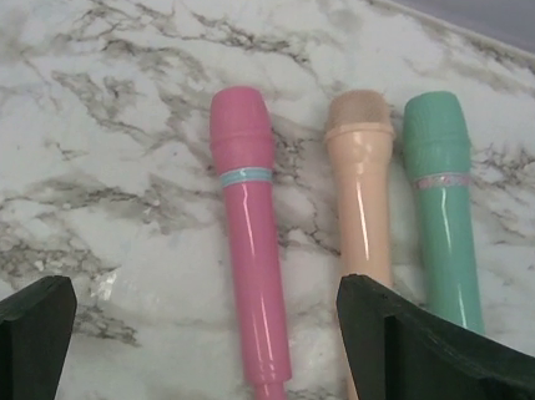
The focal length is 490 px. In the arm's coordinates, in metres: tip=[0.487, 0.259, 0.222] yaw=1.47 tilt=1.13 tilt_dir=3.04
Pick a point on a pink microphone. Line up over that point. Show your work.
Pink microphone: at (250, 246)
Spot straight below the gripper: (213, 325)
Gap right in the image: about 0.024 m
Gap up in the image: about 0.050 m
Image right, in the arm's axes = (cos(yaw), sin(yaw)) = (cos(1.47), sin(1.47)) = (0.101, 0.995)
Image up, in the arm's axes = (-sin(yaw), cos(yaw)) = (-0.995, 0.101)
Move = gap right * image right + gap up * image up = 0.024 * (0.101, 0.995) + 0.050 * (-0.995, 0.101) = (-0.047, 0.029) m
Goal = tip + move = (0.487, 0.259) + (-0.047, 0.029) = (0.440, 0.288) m
Distance to move = sqrt((-0.047)^2 + 0.029^2) = 0.055 m
Lined up before moving (within 0.02 m)? 0.055 >= 0.02, so no
